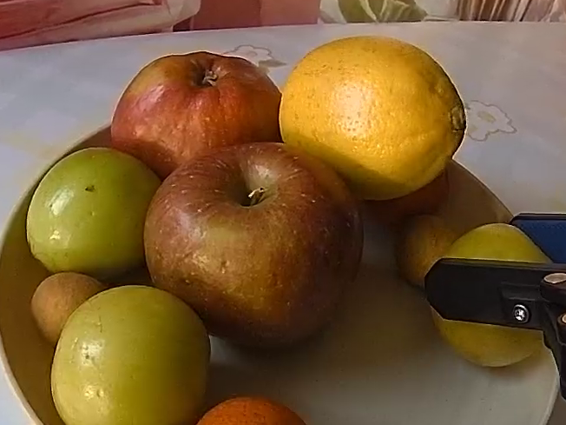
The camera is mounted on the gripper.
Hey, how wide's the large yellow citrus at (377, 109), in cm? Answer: It's about 6 centimeters across.
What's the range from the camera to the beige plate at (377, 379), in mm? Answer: Looks like 217 millimeters.
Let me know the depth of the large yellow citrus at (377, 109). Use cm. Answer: It's roughly 19 centimeters from the lens.
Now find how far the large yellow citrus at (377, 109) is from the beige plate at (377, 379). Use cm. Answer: approx 9 centimeters
